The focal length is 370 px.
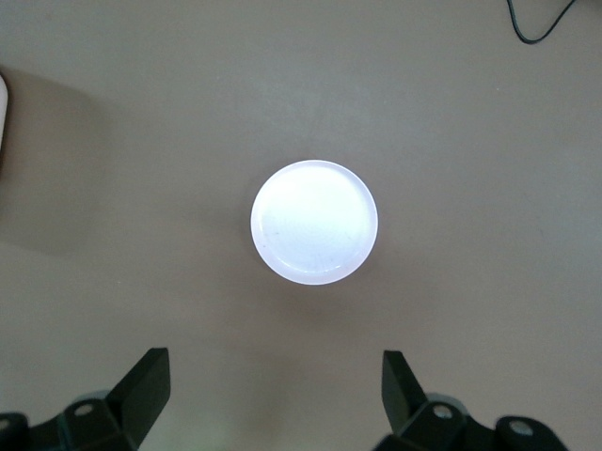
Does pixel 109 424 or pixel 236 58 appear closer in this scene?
pixel 109 424

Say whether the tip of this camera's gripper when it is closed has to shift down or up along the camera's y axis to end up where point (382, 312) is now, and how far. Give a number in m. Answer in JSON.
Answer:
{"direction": "down", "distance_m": 0.075}

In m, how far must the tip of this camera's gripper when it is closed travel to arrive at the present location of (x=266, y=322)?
0.428

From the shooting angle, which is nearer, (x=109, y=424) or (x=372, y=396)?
(x=109, y=424)

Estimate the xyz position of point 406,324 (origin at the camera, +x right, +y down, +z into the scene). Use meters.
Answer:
(0.164, 0.154, 0.574)

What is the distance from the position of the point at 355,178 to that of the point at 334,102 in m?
0.112

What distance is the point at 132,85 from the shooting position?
1.713ft

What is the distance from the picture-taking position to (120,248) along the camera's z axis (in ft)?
1.850

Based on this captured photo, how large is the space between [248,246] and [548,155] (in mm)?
462

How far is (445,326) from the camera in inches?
22.56

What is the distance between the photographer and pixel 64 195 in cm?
55.2

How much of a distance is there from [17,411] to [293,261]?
54.5 cm

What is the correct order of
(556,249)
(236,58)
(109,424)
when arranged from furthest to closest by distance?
(556,249)
(236,58)
(109,424)

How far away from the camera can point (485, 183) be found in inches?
21.02

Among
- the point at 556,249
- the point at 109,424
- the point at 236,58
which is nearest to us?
the point at 109,424

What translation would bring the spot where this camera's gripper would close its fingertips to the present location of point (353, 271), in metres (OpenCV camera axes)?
(0.086, 0.006, 0.384)

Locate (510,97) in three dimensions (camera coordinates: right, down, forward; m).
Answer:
(0.294, -0.184, 0.512)

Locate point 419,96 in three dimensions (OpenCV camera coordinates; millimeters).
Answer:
(164, -186, 515)

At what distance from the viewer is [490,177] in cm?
53.2

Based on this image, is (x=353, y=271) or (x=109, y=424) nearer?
(x=109, y=424)

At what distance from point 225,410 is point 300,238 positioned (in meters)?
0.323

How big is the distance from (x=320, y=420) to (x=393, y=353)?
54.4cm

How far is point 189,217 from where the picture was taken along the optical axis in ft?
1.815

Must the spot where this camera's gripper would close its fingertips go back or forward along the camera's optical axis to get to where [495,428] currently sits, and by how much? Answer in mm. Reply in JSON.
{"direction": "back", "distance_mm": 63}

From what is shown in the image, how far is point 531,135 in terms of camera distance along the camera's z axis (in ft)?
1.707

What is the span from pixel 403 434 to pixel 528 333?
59.0 cm

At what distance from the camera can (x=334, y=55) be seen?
1.668 ft
